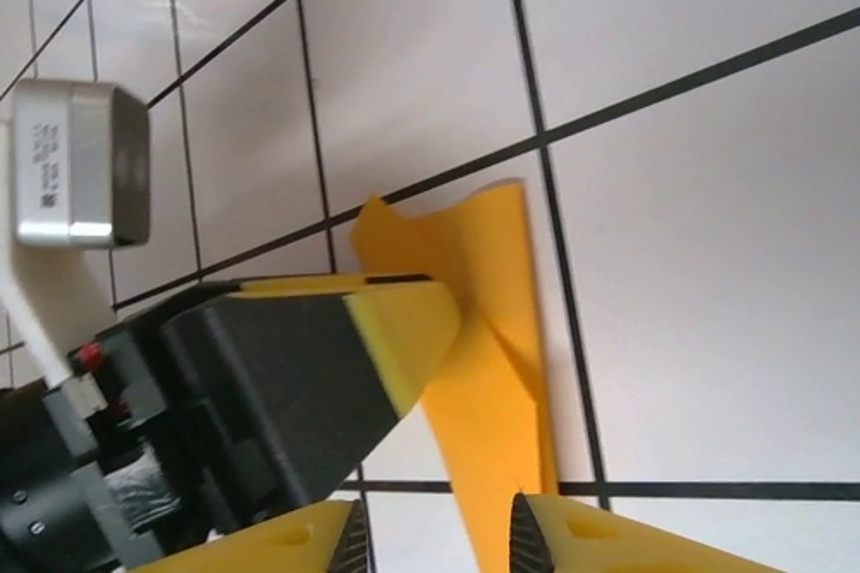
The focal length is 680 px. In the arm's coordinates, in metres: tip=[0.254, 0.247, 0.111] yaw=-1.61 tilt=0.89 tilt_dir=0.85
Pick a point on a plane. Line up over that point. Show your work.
Plane: pixel (497, 360)
Spot straight below the gripper: (721, 432)
Offset right in the image: about -0.064 m
Offset up in the image: about 0.016 m
Image right, in the arm's axes = (cos(yaw), sin(yaw)) = (cos(-1.61), sin(-1.61)) = (-0.039, -0.999)
Image up, in the arm's axes = (-sin(yaw), cos(yaw)) = (0.999, -0.039)
Move = offset right * image right + offset up * image up = -0.064 * (-0.039, -0.999) + 0.016 * (0.999, -0.039) = (0.018, 0.063) m
Goal = tip + move = (0.254, 0.247) + (0.018, 0.063) = (0.272, 0.310) m
Distance to move = sqrt(0.018^2 + 0.063^2) = 0.066 m
Lined up to begin with (within 0.02 m)? 0.066 >= 0.02, so no
